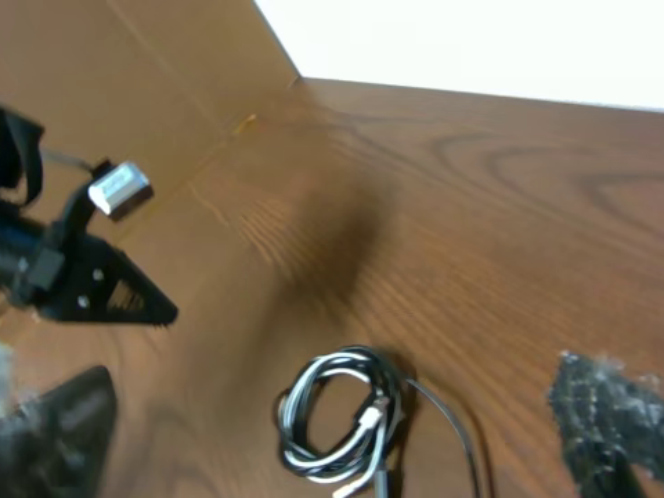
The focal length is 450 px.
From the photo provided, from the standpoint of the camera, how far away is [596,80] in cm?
44.5

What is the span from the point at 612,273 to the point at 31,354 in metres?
0.891

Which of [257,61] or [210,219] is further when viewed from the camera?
[257,61]

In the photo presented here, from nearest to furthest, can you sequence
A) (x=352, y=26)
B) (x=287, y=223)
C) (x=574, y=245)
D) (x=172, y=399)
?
(x=574, y=245) → (x=172, y=399) → (x=287, y=223) → (x=352, y=26)

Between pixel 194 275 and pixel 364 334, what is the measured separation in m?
0.340

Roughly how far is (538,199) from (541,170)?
0.041m

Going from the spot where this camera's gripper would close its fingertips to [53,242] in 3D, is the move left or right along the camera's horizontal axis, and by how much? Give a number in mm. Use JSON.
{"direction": "left", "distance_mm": 194}

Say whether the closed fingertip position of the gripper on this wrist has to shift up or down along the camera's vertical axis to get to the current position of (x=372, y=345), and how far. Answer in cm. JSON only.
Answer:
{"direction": "down", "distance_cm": 5.5}

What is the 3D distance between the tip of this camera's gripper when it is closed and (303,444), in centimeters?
32.4

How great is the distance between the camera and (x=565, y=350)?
1.080 ft

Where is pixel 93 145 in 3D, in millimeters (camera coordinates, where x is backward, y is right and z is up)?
(-879, -475, 205)

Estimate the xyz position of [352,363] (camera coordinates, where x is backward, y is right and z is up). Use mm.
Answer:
(-390, 17, -99)

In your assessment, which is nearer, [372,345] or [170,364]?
[372,345]

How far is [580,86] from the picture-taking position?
0.466m

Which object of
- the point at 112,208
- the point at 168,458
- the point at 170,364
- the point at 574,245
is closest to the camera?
the point at 112,208

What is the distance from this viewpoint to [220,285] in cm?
62.0

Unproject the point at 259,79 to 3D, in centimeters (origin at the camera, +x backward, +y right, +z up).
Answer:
(-98.4, -16.0, 37.4)

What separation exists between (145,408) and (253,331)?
162 mm

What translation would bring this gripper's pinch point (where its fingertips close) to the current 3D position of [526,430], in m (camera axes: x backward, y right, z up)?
(-0.213, 0.135, -0.090)

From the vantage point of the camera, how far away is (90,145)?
876 mm

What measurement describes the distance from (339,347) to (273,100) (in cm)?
72.8

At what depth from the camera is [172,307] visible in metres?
0.358

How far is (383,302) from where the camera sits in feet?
1.473

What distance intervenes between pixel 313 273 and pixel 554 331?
0.272 m

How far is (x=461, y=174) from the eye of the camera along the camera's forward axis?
0.515 m

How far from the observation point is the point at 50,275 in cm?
30.7
